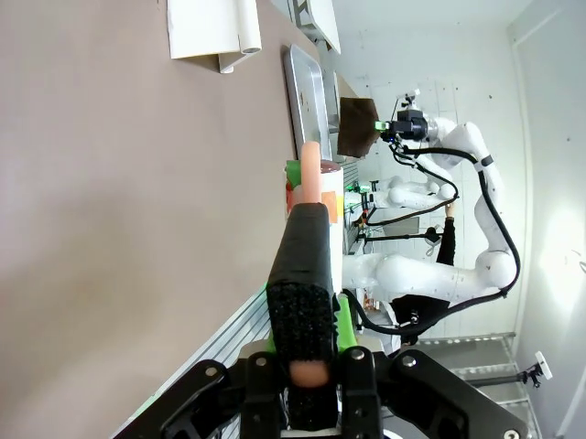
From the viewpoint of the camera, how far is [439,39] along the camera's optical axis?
3431 mm

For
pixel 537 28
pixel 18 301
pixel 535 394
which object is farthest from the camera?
pixel 535 394

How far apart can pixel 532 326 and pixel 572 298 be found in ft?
4.092

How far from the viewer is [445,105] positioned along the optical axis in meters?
3.654

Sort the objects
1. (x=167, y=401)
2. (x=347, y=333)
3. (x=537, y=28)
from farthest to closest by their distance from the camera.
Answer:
(x=537, y=28) → (x=347, y=333) → (x=167, y=401)

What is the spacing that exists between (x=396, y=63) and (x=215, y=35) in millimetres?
4107

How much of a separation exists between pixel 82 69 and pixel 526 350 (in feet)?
16.507

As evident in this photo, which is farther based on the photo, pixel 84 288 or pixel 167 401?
pixel 84 288

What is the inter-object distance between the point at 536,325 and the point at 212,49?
15.073 ft

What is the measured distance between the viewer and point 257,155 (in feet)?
1.857

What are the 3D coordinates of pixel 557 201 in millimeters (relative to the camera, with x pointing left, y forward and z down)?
(-2793, 2814, -381)

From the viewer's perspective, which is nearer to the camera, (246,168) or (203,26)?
(203,26)

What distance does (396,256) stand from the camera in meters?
1.004

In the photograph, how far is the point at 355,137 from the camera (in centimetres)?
84.4

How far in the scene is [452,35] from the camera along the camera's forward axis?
10.997 feet

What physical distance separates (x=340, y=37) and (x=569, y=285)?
406.9 cm

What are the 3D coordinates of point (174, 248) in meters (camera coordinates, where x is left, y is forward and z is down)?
(0.139, 0.350, 0.013)

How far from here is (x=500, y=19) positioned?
2889mm

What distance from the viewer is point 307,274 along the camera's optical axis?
10.2 cm

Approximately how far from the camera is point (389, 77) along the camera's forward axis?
12.380 ft

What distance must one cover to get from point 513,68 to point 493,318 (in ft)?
11.450

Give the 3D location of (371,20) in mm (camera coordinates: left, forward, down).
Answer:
(-913, 3522, -2750)

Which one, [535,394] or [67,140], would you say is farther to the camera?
[535,394]
